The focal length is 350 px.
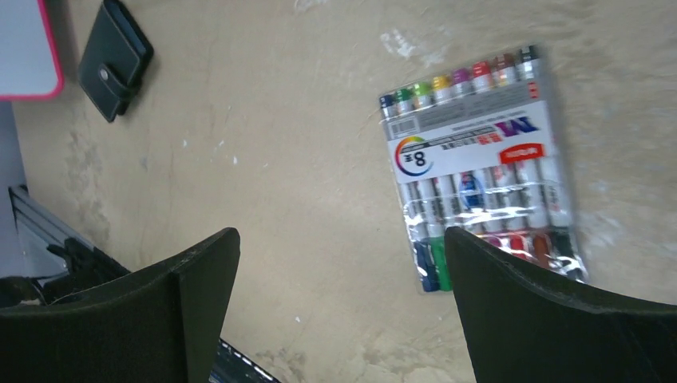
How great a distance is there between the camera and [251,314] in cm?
37.5

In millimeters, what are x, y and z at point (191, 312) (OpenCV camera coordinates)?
(-45, 34, 102)

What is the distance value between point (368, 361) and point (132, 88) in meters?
0.353

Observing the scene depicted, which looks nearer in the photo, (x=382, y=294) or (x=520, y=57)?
(x=520, y=57)

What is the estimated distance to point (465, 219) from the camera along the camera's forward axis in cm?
22.3

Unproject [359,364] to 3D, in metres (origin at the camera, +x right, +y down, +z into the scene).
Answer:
(0.013, 0.152, 0.315)

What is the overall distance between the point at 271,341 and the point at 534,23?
0.358m

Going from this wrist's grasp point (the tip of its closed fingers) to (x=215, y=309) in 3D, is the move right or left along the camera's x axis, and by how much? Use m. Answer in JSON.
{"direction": "left", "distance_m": 0.044}

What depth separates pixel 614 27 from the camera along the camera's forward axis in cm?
16.9

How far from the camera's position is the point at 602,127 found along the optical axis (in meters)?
0.182

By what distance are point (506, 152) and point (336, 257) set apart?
157 millimetres

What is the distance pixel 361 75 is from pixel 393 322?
194 millimetres

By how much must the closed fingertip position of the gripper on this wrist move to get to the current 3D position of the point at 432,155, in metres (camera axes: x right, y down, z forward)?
(0.058, -0.043, 0.076)

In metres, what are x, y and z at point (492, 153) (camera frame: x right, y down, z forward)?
(0.088, -0.026, 0.205)

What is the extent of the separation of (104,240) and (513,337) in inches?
22.60

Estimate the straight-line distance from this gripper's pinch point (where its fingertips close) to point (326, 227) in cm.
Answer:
14.2

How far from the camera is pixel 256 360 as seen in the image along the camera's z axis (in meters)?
0.393

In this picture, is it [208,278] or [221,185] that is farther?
[221,185]

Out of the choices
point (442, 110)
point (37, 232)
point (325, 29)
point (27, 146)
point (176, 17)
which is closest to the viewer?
point (442, 110)

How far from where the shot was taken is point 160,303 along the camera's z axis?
3.35 inches

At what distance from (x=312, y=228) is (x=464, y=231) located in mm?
182

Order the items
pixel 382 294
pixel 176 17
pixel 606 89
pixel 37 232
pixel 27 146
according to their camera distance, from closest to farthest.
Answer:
pixel 606 89 → pixel 382 294 → pixel 176 17 → pixel 27 146 → pixel 37 232

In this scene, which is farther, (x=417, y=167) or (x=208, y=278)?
(x=417, y=167)

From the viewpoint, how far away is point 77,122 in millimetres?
450

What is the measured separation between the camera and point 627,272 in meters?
0.193

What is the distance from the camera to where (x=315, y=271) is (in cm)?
31.1

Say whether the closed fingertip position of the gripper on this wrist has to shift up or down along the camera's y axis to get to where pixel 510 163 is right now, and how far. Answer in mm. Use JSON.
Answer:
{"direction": "up", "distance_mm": 35}
